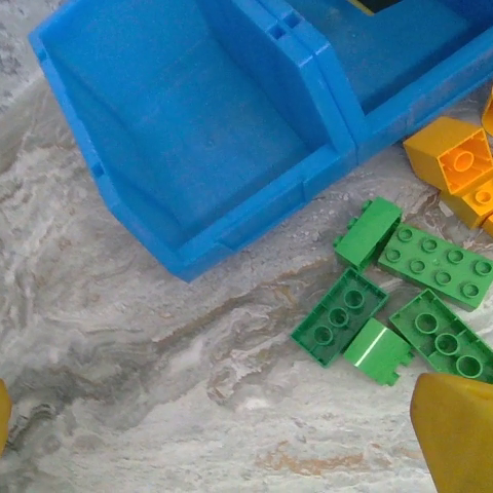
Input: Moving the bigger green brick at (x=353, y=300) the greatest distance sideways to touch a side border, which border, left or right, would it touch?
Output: left
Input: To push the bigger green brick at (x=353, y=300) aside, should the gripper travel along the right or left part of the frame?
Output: right
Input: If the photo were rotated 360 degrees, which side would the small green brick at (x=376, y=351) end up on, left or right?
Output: right
